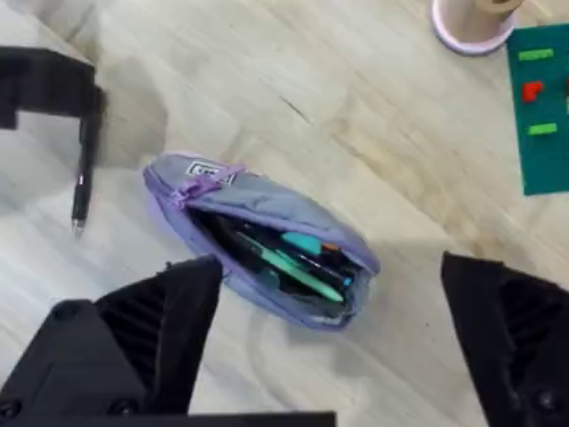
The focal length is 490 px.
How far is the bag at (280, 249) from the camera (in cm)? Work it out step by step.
Physical span ≈ 21.3 cm
Edge pixels: (145, 171), (365, 299)
Span in pixels = sqrt((365 - 145)^2 + (299 - 171)^2) = 255 px
Depth = focal length * physical span / span in pixels = 490 * 21.3 / 255 = 40.9 cm
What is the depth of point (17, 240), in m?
0.468
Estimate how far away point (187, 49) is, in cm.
46.9
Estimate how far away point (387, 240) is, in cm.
46.6
